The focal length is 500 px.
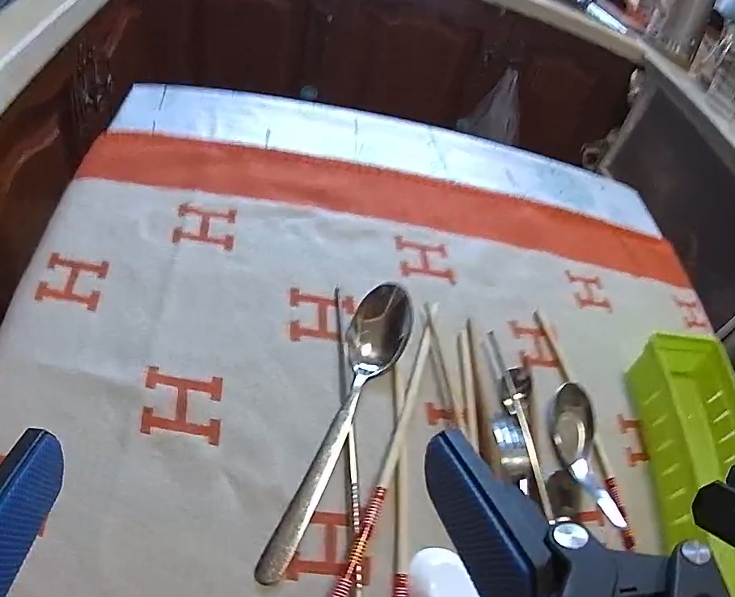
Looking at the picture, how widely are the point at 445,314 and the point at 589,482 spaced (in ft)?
0.55

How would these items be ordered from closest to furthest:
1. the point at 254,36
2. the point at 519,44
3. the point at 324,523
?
the point at 324,523, the point at 254,36, the point at 519,44

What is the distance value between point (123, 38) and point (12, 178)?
0.39 meters

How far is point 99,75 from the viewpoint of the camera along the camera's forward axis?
0.55 m

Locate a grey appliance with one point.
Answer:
(703, 218)

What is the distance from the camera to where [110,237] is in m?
0.33

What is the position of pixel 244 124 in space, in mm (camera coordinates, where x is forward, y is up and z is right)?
(462, 173, -116)

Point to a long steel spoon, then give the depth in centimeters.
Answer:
(344, 421), 29.3 centimeters

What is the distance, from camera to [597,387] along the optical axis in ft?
1.23

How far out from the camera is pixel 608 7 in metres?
1.15

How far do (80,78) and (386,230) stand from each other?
1.374 feet

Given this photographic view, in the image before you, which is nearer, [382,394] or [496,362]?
[382,394]

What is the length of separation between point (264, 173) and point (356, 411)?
0.23 m

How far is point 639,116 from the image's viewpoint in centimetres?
102.0

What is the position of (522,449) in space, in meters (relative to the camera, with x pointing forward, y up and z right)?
(0.309, -0.097, 0.106)

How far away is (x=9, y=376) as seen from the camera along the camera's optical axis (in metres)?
0.24

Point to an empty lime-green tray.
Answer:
(695, 453)

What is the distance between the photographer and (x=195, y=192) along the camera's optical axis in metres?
0.38

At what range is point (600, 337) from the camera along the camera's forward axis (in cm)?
41.2

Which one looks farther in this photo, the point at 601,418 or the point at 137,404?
the point at 601,418
